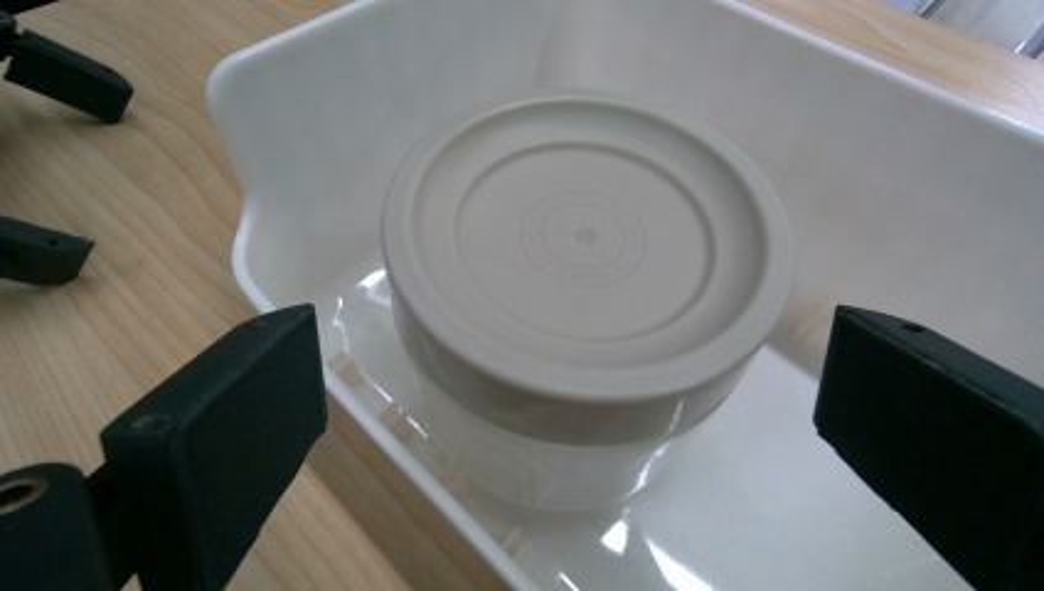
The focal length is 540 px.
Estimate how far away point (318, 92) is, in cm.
14.6
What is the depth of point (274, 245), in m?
0.158
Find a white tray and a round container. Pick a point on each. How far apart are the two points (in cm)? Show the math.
White tray: pixel (904, 173), depth ≈ 14.1 cm
Round container: pixel (584, 237), depth ≈ 10.8 cm
Offset in the image plane ≈ 9.1 cm
Depth offset = 14.1 − 10.8 = 3.3 cm
Total distance = √(offset in the image plane² + depth offset²) = √(9.1² + 3.3²) = 9.7 cm
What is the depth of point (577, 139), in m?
0.123
